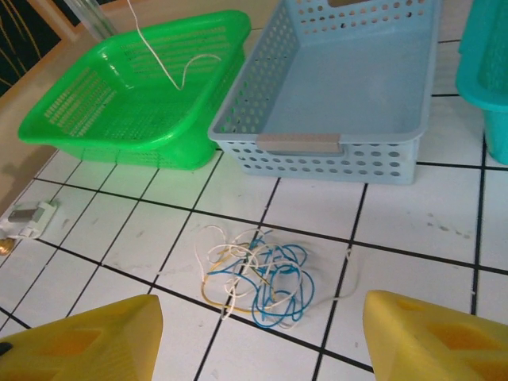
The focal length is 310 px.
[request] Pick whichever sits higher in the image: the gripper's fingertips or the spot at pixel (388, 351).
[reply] the gripper's fingertips
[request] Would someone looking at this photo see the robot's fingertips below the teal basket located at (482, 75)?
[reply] yes
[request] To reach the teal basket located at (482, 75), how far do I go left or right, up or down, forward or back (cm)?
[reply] 17.0 right / 4.8 up / 18.4 forward
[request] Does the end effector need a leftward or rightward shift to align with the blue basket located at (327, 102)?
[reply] right
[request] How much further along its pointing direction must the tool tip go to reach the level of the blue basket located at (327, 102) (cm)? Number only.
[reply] 35.6
